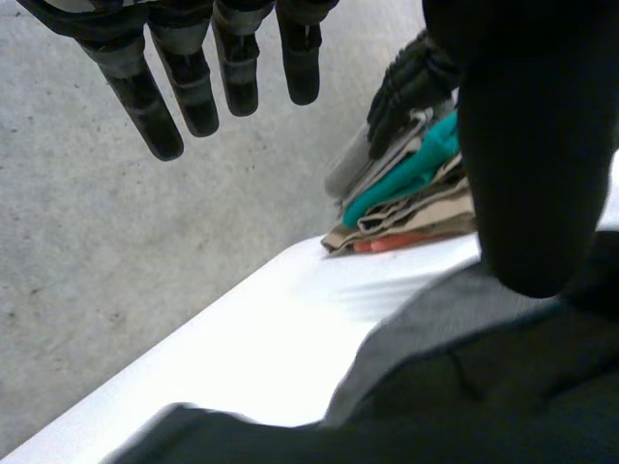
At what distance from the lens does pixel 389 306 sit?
386 millimetres

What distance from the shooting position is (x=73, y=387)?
54.0 centimetres

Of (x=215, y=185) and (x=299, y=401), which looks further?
(x=215, y=185)

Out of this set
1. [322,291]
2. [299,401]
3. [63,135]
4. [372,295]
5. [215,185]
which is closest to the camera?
[299,401]

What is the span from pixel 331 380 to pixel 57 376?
1.446 ft

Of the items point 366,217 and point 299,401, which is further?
point 366,217

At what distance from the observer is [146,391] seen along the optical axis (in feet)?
1.507

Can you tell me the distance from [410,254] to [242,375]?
0.257 meters

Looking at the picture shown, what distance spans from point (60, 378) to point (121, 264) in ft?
0.608

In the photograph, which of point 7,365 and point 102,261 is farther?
point 102,261

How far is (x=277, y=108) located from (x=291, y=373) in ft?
2.684

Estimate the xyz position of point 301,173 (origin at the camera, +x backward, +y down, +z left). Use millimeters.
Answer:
(-1030, -167, 25)

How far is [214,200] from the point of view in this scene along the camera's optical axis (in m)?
0.795

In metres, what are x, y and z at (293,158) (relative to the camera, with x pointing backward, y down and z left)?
(-1.019, -0.207, 0.045)

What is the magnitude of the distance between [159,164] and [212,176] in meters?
0.118

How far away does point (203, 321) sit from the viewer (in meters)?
0.641

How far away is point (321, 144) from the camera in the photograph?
1130 mm

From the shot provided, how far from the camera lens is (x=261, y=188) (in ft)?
2.975

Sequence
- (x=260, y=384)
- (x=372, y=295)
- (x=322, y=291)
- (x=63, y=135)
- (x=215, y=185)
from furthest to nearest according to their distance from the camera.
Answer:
(x=215, y=185) → (x=63, y=135) → (x=322, y=291) → (x=372, y=295) → (x=260, y=384)

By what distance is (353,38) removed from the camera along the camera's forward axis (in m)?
1.437

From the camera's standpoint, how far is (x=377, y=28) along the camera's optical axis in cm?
163.2

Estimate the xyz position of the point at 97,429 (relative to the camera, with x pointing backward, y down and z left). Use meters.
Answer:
(-0.415, 0.215, 0.236)

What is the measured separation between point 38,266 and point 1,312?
0.242 feet
